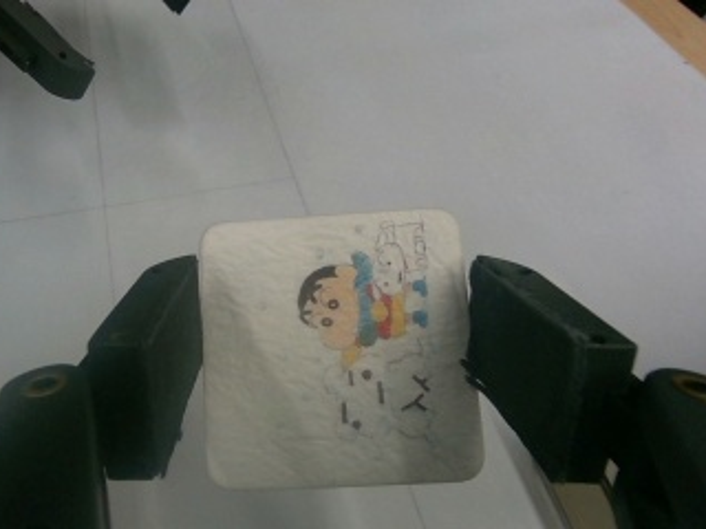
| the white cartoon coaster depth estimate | 3 inches |
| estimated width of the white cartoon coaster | 2 inches |
